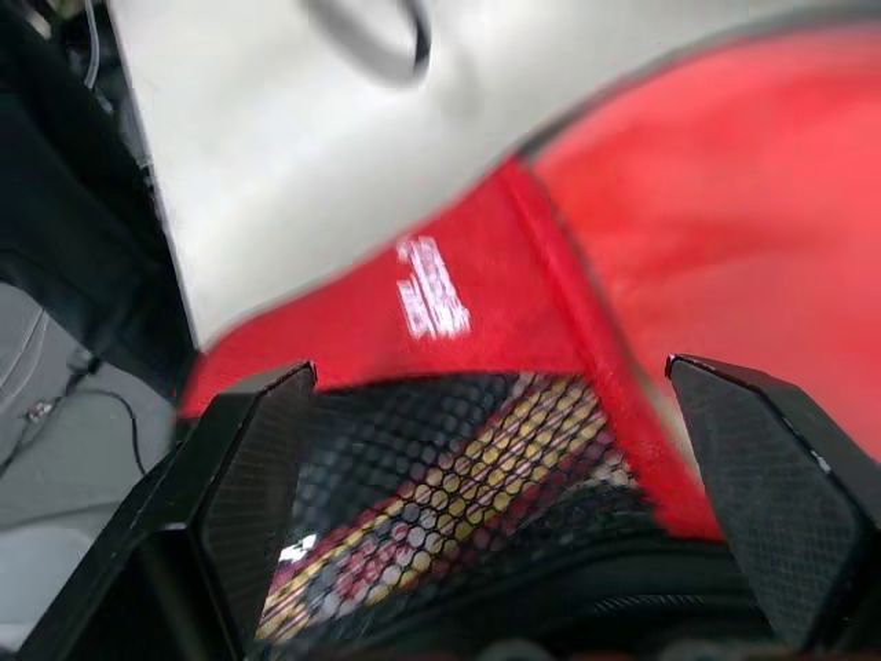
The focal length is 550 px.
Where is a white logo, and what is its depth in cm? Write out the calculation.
Pixel: (435, 313)
Edges: (401, 295), (452, 282)
Size in pixels = √((452 - 401)² + (295 - 282)²) = 53 px
Physical size ≈ 1.4 cm
Distance from the camera = focal length · physical size / size in pixels = 550 · 1.4 / 53 = 14.5 cm
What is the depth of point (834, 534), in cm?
6.3
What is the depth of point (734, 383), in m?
0.08
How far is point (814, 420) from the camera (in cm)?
7.2
